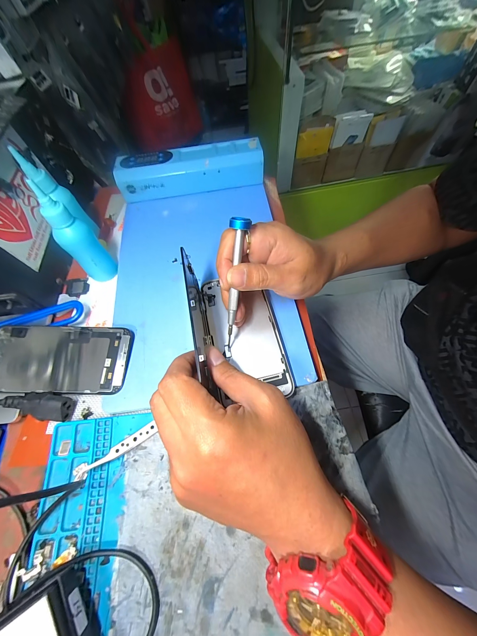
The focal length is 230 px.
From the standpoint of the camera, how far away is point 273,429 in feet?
0.463

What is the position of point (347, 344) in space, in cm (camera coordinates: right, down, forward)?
(23.4, 5.6, 50.0)

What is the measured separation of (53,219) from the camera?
218 mm

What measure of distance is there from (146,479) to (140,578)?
2.41 inches

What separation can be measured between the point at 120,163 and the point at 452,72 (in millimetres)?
1224

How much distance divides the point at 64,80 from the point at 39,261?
0.451m

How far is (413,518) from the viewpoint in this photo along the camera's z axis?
0.338m

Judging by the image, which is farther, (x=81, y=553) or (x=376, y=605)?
(x=81, y=553)

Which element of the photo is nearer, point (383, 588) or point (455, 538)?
point (383, 588)

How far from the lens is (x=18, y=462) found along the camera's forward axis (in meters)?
0.215

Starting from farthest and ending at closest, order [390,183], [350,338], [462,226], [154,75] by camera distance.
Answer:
[154,75], [390,183], [350,338], [462,226]

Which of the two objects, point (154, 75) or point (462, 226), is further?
point (154, 75)

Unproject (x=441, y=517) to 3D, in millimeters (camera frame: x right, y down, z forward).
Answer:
(289, 284, 331)

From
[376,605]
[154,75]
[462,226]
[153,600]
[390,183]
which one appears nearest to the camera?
[376,605]

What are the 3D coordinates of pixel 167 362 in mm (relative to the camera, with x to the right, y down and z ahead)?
(-74, 47, 242)

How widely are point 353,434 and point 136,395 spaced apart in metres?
0.941

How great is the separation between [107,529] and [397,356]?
1.661 feet

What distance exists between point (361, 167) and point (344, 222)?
216 mm

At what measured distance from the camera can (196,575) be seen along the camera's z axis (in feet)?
0.568

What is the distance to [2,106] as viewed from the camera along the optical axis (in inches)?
9.30

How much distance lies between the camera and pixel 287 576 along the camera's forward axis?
125 mm

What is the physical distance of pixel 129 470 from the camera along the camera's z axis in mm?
202

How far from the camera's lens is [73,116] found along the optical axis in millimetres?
470
